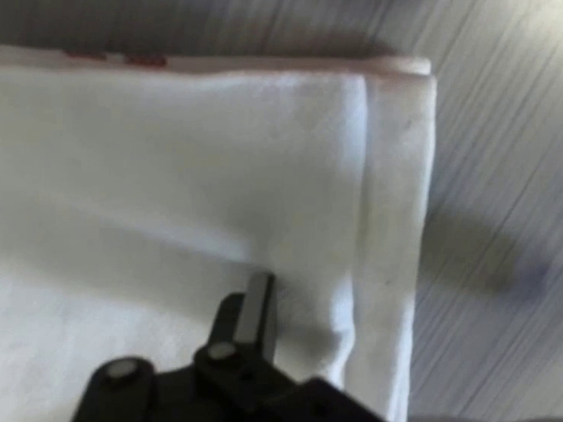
Prompt: Estimate the real-world distance between the spot at (227,392) and the white towel at (60,169). [mm]
Response: About 75 mm.

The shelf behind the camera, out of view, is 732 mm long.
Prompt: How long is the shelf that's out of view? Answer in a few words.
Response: 732 mm

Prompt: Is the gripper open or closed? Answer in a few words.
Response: It looks closed.

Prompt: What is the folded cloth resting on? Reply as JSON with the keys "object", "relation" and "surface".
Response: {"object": "folded cloth", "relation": "on", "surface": "grey streaked surface"}

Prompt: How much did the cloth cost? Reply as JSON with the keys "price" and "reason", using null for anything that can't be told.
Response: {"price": null, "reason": "The photo doesn't show what the cloth cost."}

